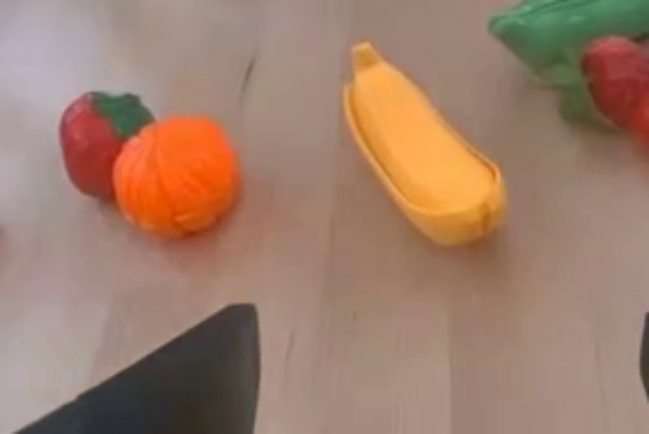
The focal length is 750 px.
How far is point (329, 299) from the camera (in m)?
0.281
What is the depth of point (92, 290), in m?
0.320
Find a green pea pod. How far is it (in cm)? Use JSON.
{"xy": [634, 1], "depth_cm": 29.5}
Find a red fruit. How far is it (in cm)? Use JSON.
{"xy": [104, 118], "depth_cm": 32.6}
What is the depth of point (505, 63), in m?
0.331
